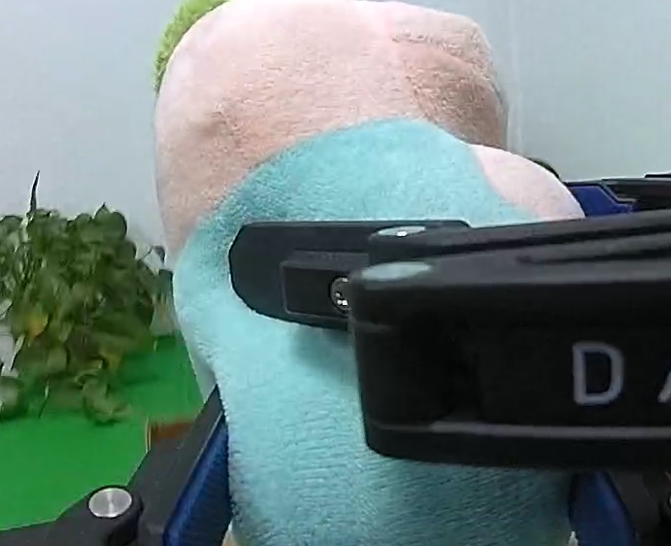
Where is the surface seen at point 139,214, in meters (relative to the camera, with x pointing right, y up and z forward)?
(-0.438, 0.125, 1.288)

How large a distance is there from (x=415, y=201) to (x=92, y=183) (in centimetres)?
127.8

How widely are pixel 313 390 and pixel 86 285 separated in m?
1.01

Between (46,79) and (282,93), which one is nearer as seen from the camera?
(282,93)

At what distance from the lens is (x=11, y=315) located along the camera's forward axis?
96.6cm

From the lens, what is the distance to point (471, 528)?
0.09 meters

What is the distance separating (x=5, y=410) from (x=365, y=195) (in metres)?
1.03

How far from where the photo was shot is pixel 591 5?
1.08 metres

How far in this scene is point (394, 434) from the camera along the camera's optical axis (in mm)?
64

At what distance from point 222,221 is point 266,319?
24 mm

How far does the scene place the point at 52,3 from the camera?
1.14 m

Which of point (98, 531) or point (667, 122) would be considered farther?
point (667, 122)

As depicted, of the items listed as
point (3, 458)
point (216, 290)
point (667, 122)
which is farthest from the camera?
point (667, 122)

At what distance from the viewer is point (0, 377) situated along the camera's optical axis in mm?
996

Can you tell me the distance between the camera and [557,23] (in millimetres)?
1207

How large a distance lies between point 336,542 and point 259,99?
0.09 meters

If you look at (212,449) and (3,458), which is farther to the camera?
(3,458)

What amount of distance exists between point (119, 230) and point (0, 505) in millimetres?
672

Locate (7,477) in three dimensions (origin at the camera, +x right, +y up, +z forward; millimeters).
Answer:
(-468, -294, 727)

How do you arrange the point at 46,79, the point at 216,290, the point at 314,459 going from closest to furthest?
1. the point at 314,459
2. the point at 216,290
3. the point at 46,79

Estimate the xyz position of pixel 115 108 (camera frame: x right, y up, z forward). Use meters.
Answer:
(-0.491, 0.351, 1.229)

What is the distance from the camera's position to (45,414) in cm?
92.0

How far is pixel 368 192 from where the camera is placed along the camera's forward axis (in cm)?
11.1
